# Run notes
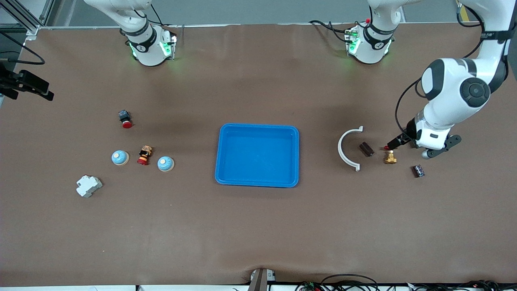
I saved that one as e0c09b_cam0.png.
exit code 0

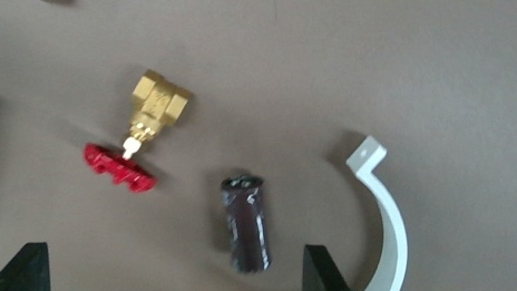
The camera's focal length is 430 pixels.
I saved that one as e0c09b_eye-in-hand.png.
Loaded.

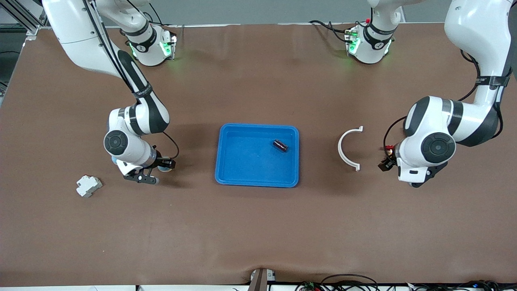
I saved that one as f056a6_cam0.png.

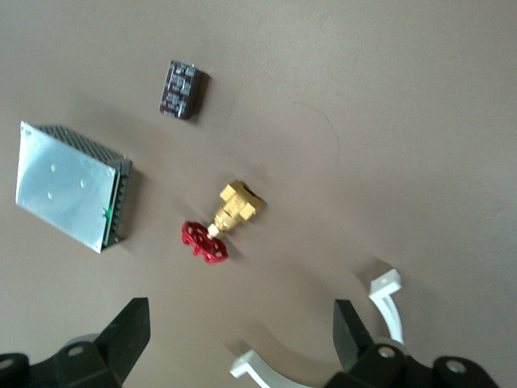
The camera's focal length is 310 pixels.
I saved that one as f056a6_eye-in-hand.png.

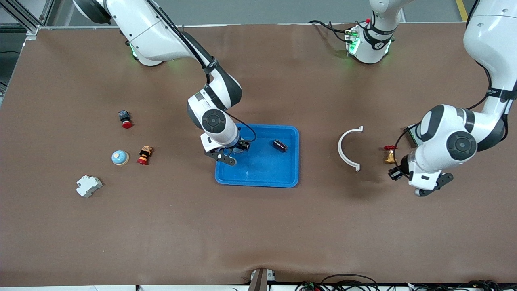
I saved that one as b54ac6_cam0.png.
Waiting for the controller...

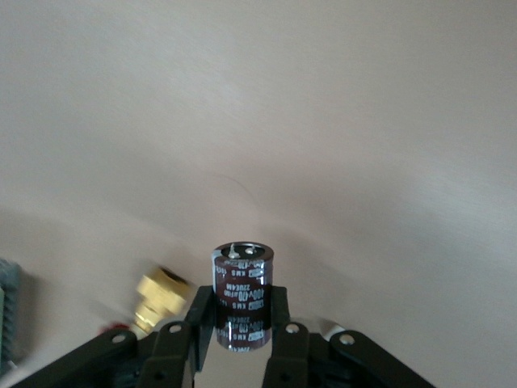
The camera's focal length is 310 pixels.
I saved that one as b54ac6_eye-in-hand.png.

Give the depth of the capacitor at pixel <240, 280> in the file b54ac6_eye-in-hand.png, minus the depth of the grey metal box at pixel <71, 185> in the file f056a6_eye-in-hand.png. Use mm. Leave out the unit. -183
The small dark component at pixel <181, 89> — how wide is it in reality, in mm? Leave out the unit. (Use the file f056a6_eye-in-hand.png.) 28
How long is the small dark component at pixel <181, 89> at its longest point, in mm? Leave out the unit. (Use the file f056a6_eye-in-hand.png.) 46
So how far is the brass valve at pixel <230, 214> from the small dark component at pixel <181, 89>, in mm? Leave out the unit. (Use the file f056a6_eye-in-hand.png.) 118
